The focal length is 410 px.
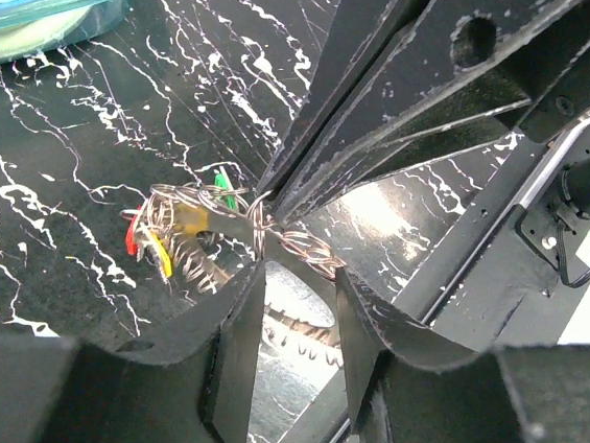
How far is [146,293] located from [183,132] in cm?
14.6

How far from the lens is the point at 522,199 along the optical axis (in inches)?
17.66

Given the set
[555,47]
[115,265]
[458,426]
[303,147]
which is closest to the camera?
[458,426]

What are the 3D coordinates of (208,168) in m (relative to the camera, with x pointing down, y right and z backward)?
(-0.048, -0.079, -0.371)

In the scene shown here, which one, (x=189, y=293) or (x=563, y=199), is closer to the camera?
(x=189, y=293)

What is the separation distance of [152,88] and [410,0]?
0.343 metres

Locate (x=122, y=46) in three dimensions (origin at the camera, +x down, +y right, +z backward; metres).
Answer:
(-0.163, -0.161, -0.378)

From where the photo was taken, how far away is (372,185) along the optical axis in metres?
0.406

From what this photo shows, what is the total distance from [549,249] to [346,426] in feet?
1.395

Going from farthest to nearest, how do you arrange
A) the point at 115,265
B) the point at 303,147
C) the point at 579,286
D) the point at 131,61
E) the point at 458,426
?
the point at 579,286, the point at 131,61, the point at 115,265, the point at 303,147, the point at 458,426

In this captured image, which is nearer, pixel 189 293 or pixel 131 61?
pixel 189 293

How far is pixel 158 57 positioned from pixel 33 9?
0.376 feet

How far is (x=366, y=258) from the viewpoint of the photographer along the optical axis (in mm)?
388

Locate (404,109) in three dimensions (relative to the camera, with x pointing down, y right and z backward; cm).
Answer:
(-2.4, 2.3, -8.5)

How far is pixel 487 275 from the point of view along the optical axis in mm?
413

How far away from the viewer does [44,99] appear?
0.351 metres

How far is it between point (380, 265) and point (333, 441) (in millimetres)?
159

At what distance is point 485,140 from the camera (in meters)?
0.124

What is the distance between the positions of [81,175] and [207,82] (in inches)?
5.57

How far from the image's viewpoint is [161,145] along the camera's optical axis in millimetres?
366

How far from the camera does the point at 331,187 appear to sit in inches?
4.73

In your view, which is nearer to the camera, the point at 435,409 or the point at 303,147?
the point at 435,409

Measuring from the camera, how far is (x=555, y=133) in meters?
0.112
